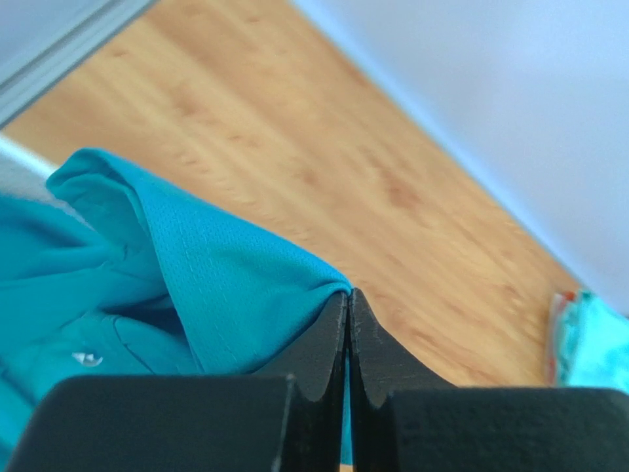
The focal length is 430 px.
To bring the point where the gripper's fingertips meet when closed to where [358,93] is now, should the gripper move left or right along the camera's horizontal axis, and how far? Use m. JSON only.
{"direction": "right", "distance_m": 0.060}

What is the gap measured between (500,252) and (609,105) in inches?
11.63

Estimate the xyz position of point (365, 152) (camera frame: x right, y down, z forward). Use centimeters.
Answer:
(8.0, -13.0, 65.8)

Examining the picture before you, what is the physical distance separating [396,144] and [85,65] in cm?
43.9

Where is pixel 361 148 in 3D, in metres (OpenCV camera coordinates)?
(0.074, -0.135, 0.656)

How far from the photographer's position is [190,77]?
0.545 m

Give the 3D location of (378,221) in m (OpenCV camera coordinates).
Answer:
(0.098, -0.021, 0.640)

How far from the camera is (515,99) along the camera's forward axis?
669 millimetres

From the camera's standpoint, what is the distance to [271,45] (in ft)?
2.029

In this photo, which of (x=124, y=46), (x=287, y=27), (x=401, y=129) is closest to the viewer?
(x=124, y=46)

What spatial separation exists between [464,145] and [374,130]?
20.7 centimetres

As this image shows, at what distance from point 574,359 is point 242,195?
64.1 centimetres

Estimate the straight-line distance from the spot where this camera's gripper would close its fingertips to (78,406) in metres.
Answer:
0.119

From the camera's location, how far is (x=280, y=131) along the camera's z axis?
592 millimetres

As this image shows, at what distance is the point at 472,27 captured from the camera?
61.2 cm

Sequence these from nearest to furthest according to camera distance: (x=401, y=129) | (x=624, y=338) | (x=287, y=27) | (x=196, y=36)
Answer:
(x=196, y=36), (x=287, y=27), (x=401, y=129), (x=624, y=338)

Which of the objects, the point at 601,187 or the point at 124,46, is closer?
the point at 124,46

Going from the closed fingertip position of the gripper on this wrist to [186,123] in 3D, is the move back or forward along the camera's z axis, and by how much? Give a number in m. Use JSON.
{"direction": "forward", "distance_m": 0.381}

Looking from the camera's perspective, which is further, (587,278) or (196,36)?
(587,278)

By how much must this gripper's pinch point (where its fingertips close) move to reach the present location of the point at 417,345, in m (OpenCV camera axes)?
(0.142, 0.143, 0.472)

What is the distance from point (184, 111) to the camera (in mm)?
532

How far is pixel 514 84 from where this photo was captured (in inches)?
25.59

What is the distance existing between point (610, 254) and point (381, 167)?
56.3cm

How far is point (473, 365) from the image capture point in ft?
2.187

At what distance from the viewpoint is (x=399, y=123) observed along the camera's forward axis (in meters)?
0.709

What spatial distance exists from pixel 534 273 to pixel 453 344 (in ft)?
0.908

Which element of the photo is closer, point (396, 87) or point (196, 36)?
point (196, 36)
